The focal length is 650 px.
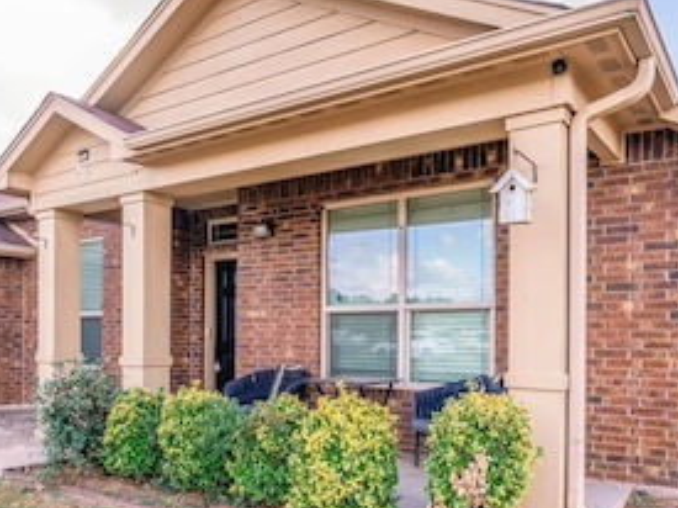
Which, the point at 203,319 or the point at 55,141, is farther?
the point at 203,319

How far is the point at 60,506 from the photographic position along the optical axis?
466 cm

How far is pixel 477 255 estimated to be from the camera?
20.5 ft

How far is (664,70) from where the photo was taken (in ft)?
14.9

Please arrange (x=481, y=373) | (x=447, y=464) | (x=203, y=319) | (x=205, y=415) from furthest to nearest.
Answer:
1. (x=203, y=319)
2. (x=481, y=373)
3. (x=205, y=415)
4. (x=447, y=464)

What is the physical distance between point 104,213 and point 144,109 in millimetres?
1685

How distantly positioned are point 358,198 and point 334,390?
203 centimetres

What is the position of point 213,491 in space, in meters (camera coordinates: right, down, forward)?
(-1.01, 1.89, 4.88)

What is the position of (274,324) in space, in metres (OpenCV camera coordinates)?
(-0.77, 0.83, 7.33)

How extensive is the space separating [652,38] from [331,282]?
3859 millimetres

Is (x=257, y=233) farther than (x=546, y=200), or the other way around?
(x=257, y=233)

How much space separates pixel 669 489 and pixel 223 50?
540 cm

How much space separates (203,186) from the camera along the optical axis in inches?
246

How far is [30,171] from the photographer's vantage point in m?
7.25

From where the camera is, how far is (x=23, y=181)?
23.8 ft

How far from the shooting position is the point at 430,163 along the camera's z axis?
650 centimetres

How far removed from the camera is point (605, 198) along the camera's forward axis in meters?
5.64

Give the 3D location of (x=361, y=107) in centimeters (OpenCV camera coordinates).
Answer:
(14, -106, 497)

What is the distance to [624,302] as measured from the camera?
5514 millimetres

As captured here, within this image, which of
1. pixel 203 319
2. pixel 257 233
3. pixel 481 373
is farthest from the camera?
pixel 203 319

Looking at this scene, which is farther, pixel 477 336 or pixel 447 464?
pixel 477 336

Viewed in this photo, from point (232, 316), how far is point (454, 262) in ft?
12.4

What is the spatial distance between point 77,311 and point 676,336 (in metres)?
5.82
